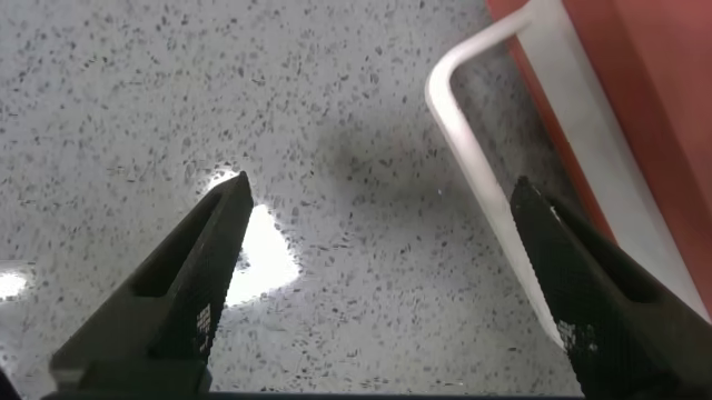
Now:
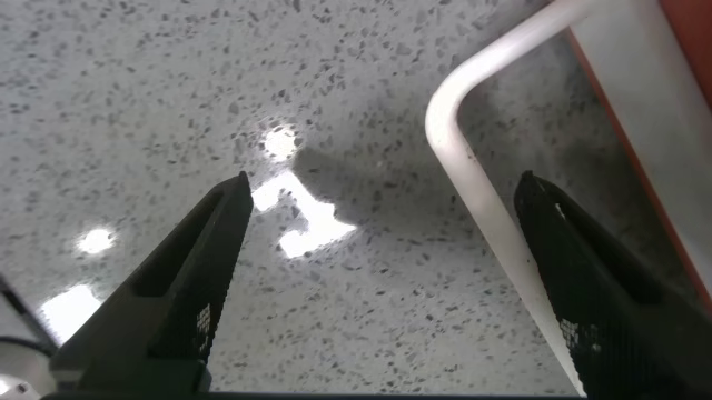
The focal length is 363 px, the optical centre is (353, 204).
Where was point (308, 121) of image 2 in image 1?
[245, 154]
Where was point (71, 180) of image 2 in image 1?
[33, 193]
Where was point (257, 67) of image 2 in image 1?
[208, 112]
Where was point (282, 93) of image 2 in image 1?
[226, 132]
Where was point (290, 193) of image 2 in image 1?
hidden
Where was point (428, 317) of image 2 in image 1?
[334, 309]
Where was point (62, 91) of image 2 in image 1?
[40, 119]
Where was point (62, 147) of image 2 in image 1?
[31, 164]
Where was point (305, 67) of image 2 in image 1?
[244, 115]
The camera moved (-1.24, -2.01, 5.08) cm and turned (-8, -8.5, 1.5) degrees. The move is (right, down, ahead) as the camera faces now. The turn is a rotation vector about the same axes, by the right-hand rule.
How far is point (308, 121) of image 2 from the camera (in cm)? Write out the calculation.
Same point in image 1: (245, 154)
Lens distortion: small
With the camera's turn undone = (245, 154) rotated by (8, 8.5, -1.5) degrees = (297, 106)
Parallax in y = 106 - 121 = -15 px
Pixels from centre = 106 - 204 = -98 px
Depth = (focal length · move down - pixels from centre · move ahead) / parallax = (363 · (-2.01) - (-98) · 5.08) / (-15) = (-729.63 - (-497.84)) / (-15) = -231.79 / (-15) = 15.5 cm
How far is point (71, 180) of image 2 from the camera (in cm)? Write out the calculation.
Same point in image 1: (33, 193)
Lens distortion: small
With the camera's turn undone = (33, 193) rotated by (8, 8.5, -1.5) degrees = (114, 153)
Parallax in x = 114 - 71 = 43 px
Pixels from centre = 114 - 353 = -239 px
Depth = (focal length · move right - pixels from centre · move ahead) / parallax = (363 · (-1.24) - (-239) · 5.08) / 43 = (-450.12 - (-1214.12)) / 43 = 764 / 43 = 17.8 cm
